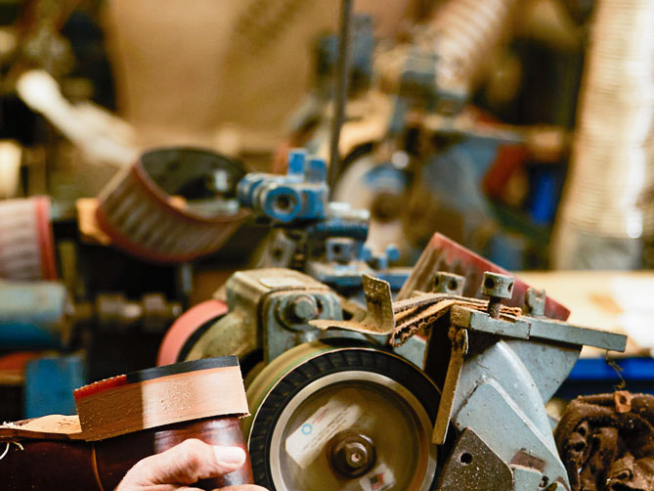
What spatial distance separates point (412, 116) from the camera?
2.95m

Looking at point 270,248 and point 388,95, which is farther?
point 388,95

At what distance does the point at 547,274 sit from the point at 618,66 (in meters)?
0.50

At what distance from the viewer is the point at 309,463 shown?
1352 millimetres

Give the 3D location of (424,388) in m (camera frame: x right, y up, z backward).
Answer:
(0.09, -0.13, -1.35)

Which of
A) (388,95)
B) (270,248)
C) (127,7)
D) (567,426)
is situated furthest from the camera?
(127,7)

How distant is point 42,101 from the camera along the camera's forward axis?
3.52 meters

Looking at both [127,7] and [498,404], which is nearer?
[498,404]

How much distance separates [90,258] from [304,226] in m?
0.55

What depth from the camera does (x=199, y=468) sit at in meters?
1.15

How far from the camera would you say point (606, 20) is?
10.2 feet

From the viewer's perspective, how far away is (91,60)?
4.63 meters

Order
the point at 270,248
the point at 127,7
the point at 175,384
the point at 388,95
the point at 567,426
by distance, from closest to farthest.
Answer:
the point at 175,384
the point at 567,426
the point at 270,248
the point at 388,95
the point at 127,7

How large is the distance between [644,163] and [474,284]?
1.65 meters

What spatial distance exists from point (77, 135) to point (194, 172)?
155cm

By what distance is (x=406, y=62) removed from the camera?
117 inches

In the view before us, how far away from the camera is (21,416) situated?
208cm

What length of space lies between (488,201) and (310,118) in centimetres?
42

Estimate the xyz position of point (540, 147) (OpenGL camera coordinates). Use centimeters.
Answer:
(53, 24, -374)

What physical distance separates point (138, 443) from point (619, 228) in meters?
1.96

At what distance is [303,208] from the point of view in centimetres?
164

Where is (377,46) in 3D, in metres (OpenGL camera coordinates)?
(0.13, 0.53, -4.01)

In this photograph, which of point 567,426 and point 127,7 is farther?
point 127,7
